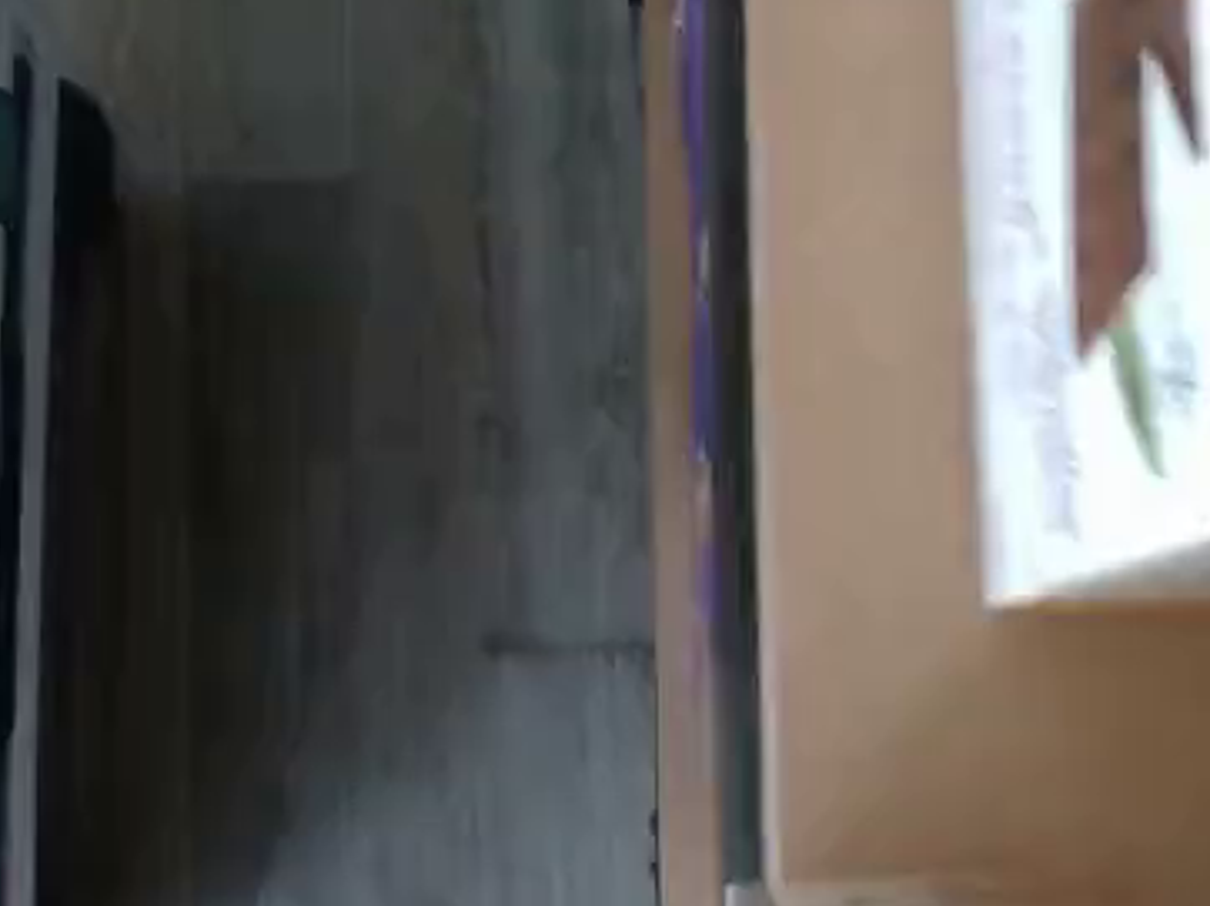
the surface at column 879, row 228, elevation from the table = 0 mm
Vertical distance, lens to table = 267 mm
